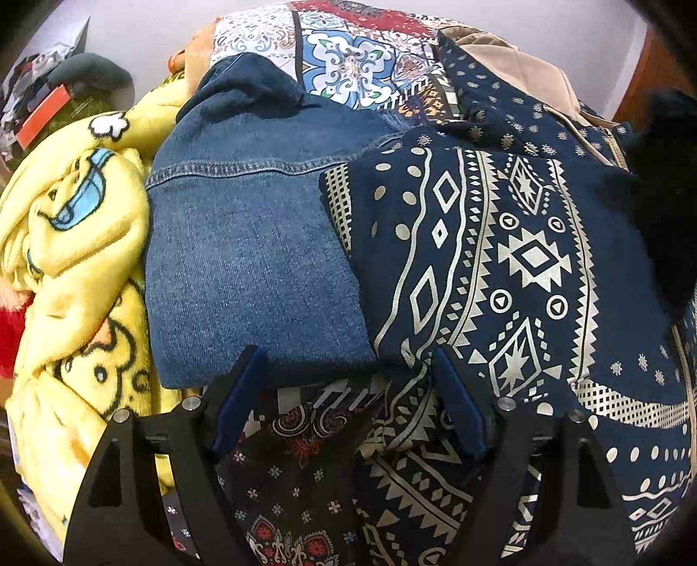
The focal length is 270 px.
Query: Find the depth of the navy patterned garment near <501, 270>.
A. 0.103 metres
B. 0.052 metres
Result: A
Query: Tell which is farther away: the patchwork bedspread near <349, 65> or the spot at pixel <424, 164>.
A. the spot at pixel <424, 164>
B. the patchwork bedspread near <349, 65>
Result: B
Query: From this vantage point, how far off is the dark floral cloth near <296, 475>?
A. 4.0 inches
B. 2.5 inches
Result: A
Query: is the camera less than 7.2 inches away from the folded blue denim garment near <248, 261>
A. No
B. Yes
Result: B
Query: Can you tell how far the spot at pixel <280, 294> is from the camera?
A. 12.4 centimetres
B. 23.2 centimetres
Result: A
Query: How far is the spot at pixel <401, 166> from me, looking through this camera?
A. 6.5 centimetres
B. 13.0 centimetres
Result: B
